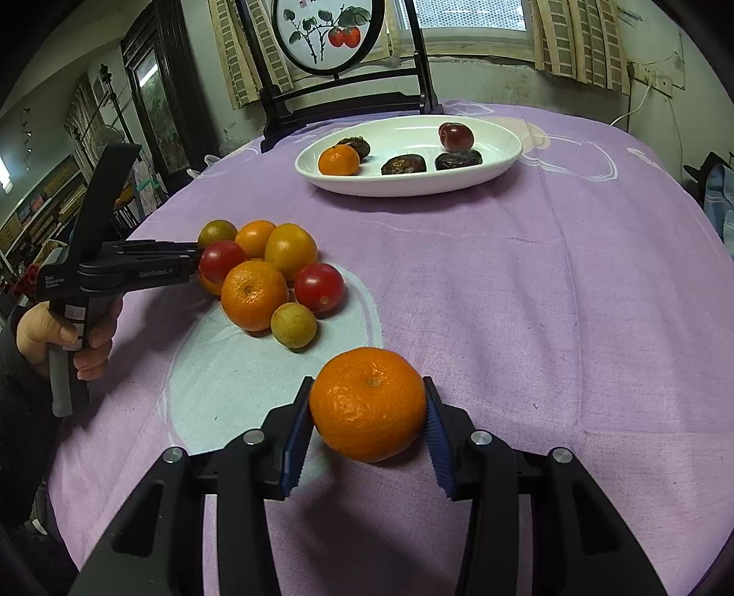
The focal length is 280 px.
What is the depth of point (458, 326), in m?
0.143
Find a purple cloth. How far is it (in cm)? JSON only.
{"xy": [559, 296], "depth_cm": 13.9}
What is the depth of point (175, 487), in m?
0.050
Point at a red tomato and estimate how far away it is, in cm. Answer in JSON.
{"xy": [319, 284], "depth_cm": 15.6}
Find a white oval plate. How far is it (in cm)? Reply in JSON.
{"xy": [391, 137], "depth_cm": 34.4}
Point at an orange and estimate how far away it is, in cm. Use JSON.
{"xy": [368, 398], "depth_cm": 9.3}
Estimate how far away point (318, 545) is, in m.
0.087
